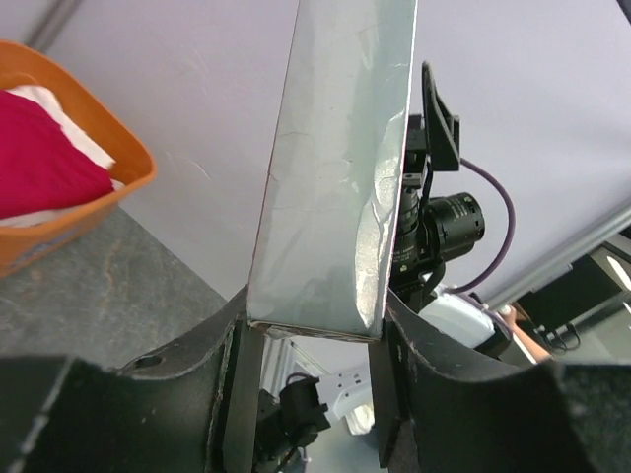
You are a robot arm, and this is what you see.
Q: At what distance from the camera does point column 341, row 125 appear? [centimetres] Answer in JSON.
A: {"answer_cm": 11.4}
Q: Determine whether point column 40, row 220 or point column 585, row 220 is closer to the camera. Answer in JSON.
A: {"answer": "point column 40, row 220"}
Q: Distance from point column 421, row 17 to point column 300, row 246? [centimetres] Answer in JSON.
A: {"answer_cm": 72.1}
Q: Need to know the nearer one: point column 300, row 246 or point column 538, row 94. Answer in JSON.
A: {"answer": "point column 300, row 246"}
